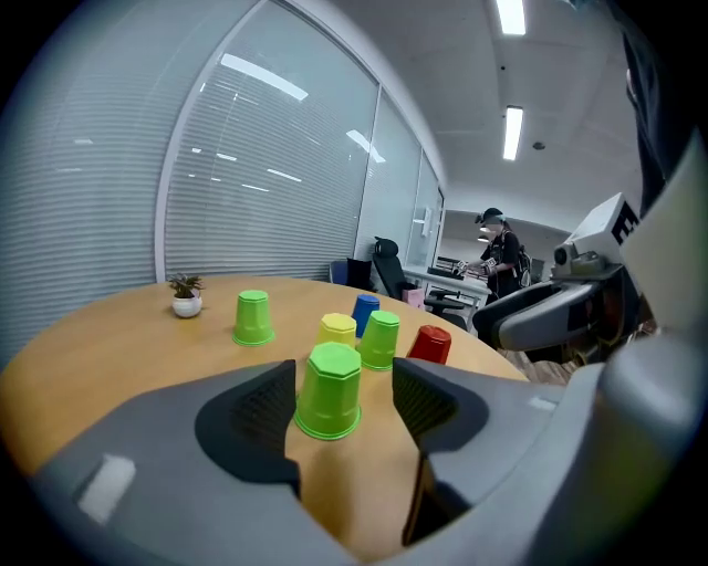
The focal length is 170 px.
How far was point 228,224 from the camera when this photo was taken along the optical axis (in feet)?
1.85

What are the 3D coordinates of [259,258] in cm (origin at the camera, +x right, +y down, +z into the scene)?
(-42.2, -10.9, 70.5)

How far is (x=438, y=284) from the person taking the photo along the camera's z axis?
152.9cm

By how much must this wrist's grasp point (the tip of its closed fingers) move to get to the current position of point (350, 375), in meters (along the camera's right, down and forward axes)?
(-0.009, 0.022, 0.014)

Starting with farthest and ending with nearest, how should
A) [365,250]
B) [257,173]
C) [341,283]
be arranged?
[365,250], [341,283], [257,173]

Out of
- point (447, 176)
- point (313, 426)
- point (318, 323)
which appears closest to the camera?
point (313, 426)

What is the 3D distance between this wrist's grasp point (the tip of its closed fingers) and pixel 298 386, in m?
0.13

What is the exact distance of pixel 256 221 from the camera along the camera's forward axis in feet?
2.13

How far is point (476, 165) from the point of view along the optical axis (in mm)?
2829

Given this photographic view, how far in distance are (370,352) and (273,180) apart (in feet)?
2.62

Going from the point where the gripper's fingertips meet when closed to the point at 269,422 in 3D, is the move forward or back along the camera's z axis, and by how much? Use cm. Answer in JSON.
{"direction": "back", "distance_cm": 4.9}

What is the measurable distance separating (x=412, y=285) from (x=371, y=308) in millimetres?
1072

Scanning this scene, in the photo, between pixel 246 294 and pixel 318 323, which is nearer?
pixel 246 294

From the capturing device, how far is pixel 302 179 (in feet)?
2.49

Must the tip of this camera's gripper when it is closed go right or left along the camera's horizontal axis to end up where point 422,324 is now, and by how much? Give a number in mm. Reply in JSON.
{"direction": "right", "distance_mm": 187}

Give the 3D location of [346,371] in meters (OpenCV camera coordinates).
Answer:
(-0.004, 0.072, 0.124)

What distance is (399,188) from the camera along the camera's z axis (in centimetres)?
155.7

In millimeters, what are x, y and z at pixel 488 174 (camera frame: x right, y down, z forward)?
(3110, -2457, 2765)

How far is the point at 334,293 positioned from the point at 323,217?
53.9cm

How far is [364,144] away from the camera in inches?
39.56

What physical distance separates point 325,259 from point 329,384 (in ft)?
3.12

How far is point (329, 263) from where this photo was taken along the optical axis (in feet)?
3.49

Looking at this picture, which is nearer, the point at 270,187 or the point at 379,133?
the point at 270,187

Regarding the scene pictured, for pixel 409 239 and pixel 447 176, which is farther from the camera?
pixel 447 176

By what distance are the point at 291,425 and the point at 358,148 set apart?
1374mm

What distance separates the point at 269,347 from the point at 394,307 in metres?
0.41

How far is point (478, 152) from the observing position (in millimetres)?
2483
